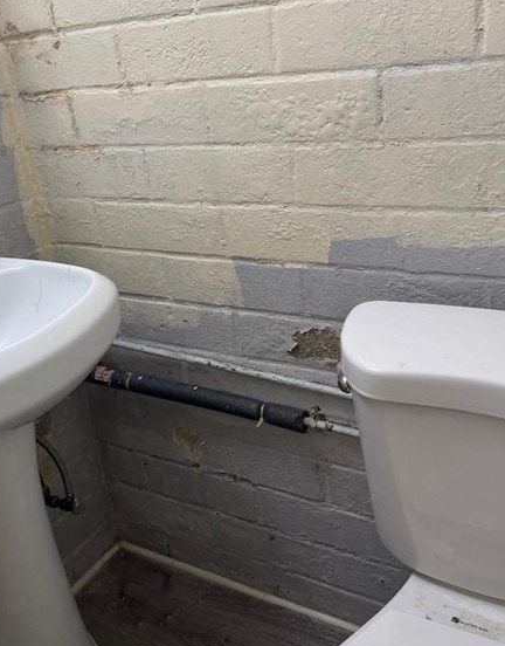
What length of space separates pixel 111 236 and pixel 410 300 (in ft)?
1.97

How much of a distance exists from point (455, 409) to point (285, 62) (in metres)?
0.56

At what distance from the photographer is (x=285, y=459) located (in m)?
1.35

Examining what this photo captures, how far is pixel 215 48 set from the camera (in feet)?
3.55

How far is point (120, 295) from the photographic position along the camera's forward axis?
140cm

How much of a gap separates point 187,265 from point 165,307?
0.37 ft

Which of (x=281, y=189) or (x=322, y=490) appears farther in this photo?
(x=322, y=490)

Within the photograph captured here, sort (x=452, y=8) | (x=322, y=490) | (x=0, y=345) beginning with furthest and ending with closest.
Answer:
(x=322, y=490), (x=0, y=345), (x=452, y=8)

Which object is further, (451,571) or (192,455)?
(192,455)

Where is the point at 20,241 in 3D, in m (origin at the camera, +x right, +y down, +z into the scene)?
(-0.47, -0.17, 1.39)

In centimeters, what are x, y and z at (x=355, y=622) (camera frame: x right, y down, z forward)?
(22, 62, 143)

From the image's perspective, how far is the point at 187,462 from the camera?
149 cm

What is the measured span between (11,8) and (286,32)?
0.56 m

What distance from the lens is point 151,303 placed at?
1.37m

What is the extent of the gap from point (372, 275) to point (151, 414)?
63 cm

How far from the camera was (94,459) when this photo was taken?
1618 millimetres

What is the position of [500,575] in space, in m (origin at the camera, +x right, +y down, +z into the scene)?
(0.35, 0.35, 0.96)

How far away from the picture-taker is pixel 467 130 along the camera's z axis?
0.96 m

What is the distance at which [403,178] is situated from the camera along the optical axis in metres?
1.03

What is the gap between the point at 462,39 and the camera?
3.03 feet

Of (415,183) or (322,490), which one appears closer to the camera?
(415,183)

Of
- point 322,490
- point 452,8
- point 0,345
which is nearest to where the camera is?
point 452,8

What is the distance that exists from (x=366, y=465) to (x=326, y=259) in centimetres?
34
